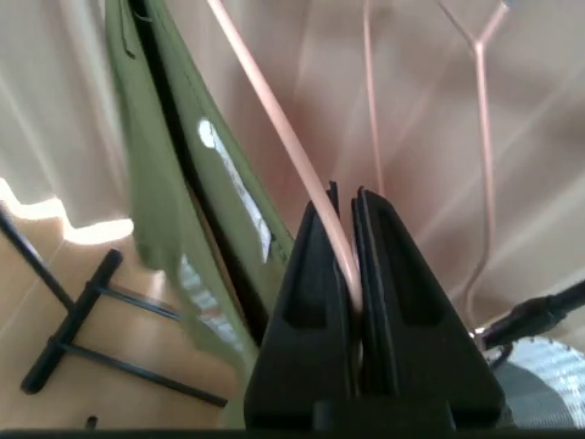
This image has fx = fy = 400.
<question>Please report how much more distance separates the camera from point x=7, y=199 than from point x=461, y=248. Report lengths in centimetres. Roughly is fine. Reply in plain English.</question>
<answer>Point x=7, y=199 sits 16 centimeters further back.</answer>
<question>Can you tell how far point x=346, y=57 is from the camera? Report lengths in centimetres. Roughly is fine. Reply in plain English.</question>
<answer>51 centimeters or so.</answer>
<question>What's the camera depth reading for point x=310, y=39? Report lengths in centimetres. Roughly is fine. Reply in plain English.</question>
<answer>Maybe 50 centimeters.</answer>
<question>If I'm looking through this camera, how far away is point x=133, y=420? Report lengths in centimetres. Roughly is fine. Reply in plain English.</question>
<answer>The depth is 92 centimeters.</answer>
